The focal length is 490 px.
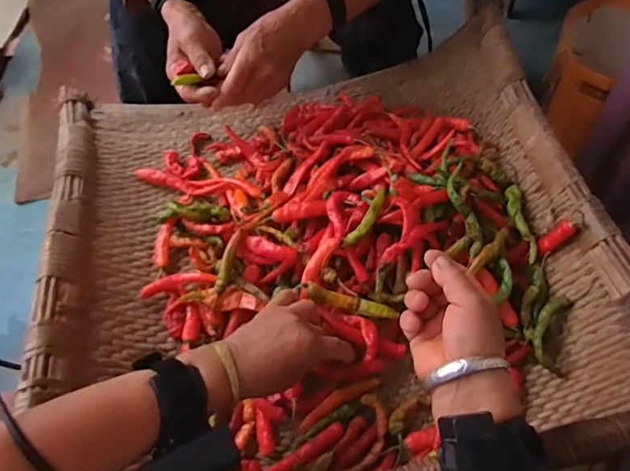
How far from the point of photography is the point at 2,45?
1.481 m

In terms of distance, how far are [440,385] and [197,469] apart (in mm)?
192

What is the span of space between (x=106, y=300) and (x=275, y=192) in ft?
0.749

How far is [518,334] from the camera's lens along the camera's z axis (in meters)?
0.507

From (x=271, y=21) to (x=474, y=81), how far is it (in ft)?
1.016

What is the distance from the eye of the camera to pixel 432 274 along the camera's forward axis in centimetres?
38.3

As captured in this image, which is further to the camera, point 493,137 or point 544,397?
point 493,137

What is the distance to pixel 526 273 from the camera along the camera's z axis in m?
0.526

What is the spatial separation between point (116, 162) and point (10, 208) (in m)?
0.575

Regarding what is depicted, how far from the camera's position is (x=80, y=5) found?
5.224ft

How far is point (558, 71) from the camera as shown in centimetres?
83.8

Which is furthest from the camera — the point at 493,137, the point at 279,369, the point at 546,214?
the point at 493,137

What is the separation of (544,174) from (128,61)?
0.653 m

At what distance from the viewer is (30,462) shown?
1.105ft

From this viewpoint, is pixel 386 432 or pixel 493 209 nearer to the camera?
pixel 386 432

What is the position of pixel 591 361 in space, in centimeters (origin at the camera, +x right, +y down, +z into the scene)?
(28.0, 12.7, 46.4)

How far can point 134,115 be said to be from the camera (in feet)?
2.481

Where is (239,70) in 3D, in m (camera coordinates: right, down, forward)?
(-0.084, -0.194, 0.573)

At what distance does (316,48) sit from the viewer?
1.334 meters

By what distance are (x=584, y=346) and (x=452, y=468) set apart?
10.97 inches

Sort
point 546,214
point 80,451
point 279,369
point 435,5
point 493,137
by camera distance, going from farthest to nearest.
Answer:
point 435,5
point 493,137
point 546,214
point 279,369
point 80,451

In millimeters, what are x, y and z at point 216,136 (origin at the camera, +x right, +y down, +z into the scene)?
(-142, -151, 743)

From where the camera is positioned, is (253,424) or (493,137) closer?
(253,424)
